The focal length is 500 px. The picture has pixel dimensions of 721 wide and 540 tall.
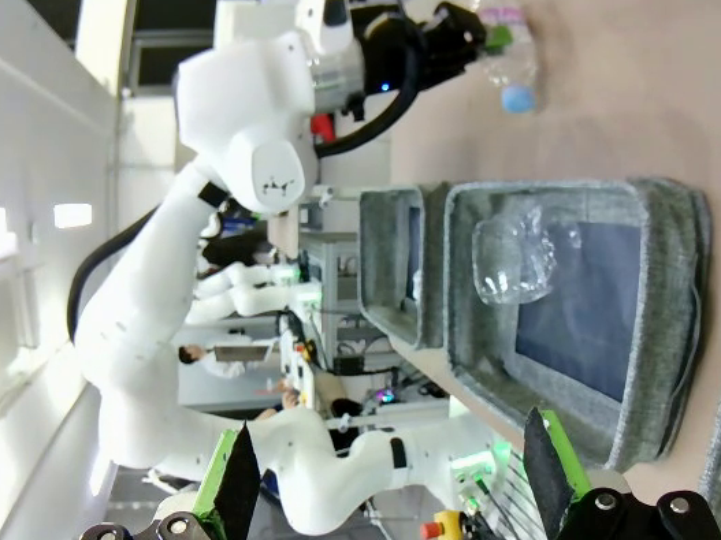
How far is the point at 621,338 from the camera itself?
394mm

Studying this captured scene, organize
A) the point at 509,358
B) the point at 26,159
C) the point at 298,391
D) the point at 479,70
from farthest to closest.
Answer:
1. the point at 26,159
2. the point at 298,391
3. the point at 479,70
4. the point at 509,358

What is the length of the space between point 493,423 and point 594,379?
217 mm

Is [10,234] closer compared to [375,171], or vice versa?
[10,234]

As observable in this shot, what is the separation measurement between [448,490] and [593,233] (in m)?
0.62

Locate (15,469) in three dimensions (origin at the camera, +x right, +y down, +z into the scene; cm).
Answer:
(-213.1, 118.2, 237.0)

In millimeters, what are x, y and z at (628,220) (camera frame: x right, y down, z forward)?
(227, -45, 382)

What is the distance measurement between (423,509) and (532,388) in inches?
112.47

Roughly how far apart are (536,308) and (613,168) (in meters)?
0.18

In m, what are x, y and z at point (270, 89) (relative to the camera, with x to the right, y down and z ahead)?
(-0.079, -0.158, 0.413)

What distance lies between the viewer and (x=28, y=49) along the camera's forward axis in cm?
264.6

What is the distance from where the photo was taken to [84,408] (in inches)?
152.25

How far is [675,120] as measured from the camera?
328mm

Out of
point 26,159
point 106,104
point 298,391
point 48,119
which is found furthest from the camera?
point 106,104

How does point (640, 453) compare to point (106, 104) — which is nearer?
point (640, 453)

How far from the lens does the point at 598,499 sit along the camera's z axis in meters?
0.10

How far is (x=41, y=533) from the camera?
8.220 ft

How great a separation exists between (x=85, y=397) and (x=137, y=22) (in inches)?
176.58

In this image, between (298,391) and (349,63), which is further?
(298,391)

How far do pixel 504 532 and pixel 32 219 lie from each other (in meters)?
3.50

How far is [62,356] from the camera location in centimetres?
338.7

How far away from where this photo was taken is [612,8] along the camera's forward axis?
1.238ft

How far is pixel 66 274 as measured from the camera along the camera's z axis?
371.2 centimetres
